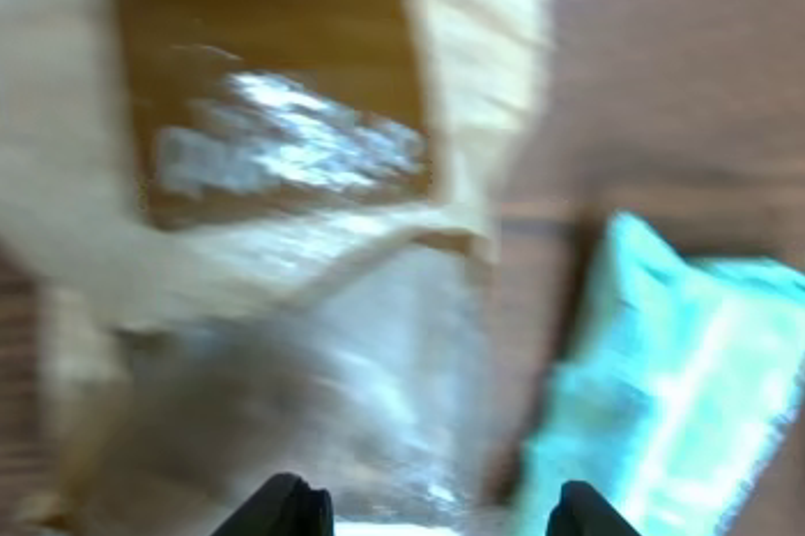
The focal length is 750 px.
Relative to the point where the closed fingertips meet, find the position of the soft teal plastic packet along the camera axes x forward, y right, z down. Give the answer in centimeters.

(11.5, 7.7, -1.1)

